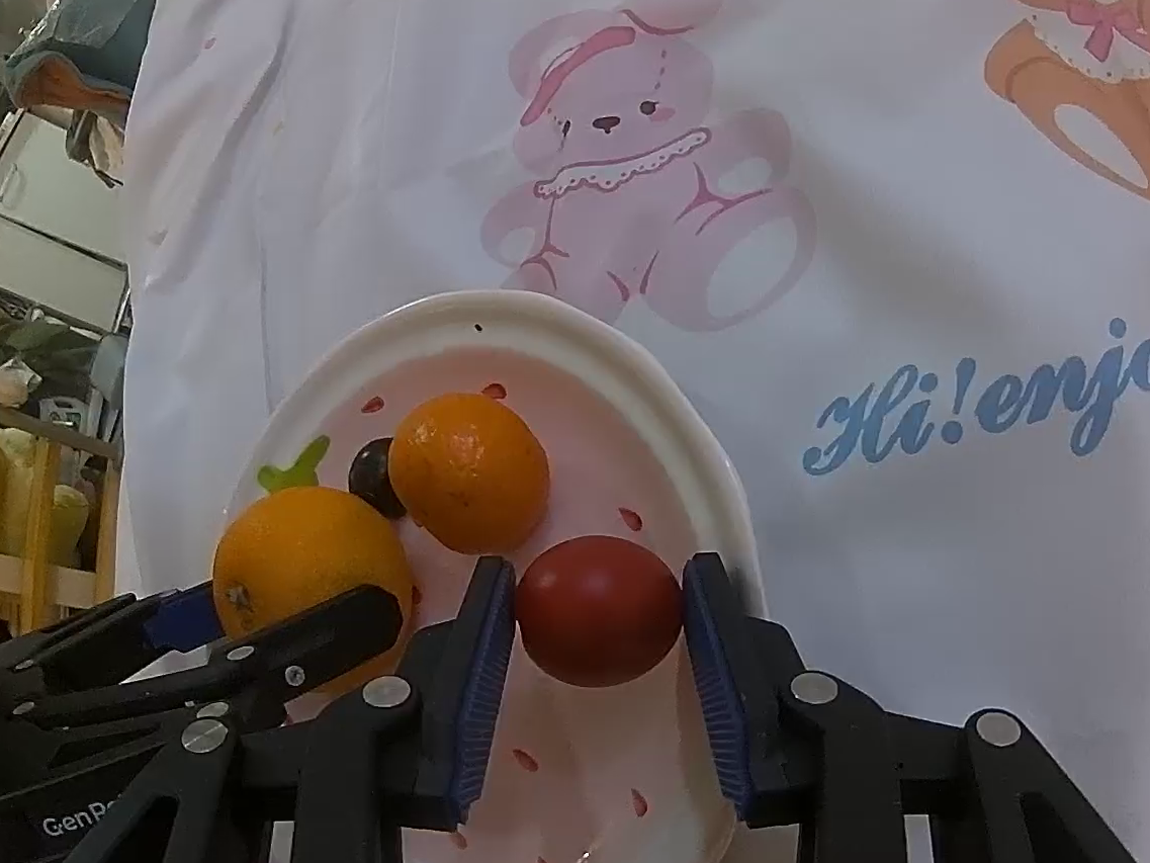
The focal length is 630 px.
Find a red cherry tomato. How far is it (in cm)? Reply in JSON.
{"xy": [596, 603], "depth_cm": 10.5}
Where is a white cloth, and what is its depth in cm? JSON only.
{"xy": [781, 28], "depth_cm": 15.9}
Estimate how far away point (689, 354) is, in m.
0.154
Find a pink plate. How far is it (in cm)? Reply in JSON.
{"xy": [601, 818], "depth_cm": 13.2}
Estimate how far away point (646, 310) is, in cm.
16.4
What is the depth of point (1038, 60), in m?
0.114
